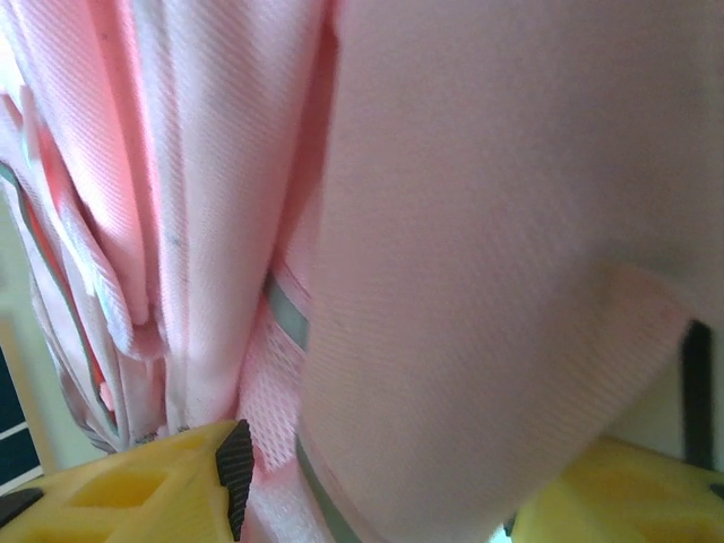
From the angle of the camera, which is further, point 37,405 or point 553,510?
point 37,405

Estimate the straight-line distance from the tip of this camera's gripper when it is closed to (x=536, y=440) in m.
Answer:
0.039

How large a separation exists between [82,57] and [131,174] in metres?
0.024

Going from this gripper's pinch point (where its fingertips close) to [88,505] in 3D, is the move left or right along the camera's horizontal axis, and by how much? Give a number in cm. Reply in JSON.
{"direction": "left", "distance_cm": 4.1}

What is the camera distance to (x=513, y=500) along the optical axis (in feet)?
0.228

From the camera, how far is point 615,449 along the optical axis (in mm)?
72

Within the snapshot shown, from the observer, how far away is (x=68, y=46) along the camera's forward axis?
0.272ft

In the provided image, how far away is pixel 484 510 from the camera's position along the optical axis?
2.75 inches

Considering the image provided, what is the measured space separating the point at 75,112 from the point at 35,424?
20.53 inches

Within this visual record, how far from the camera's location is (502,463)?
6.6cm

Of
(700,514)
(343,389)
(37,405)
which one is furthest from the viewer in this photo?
(37,405)

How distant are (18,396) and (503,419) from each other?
0.564 meters

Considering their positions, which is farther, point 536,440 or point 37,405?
point 37,405

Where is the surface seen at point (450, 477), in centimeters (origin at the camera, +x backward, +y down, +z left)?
(-6.8, 3.1, -1.4)

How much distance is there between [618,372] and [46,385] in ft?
1.877

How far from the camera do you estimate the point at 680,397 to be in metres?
0.066

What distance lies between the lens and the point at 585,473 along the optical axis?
0.066 meters

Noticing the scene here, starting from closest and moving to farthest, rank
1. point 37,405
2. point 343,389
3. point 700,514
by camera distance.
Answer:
point 700,514
point 343,389
point 37,405

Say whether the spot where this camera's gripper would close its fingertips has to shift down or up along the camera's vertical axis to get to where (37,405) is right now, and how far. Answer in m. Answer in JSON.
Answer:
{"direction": "down", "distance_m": 0.105}

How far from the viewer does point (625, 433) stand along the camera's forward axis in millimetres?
72

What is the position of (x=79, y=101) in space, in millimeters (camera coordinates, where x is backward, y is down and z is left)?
(-88, -35, 56)

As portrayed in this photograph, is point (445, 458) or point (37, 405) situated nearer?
point (445, 458)

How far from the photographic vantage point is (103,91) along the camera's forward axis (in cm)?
8.7

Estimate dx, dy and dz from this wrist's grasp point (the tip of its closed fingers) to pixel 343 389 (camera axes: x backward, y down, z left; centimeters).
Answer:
(1.7, -1.5, 0.5)

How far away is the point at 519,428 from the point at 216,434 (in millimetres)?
52

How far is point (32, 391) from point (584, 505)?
570 millimetres

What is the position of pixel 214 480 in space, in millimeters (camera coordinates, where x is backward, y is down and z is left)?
(-73, 34, 24)
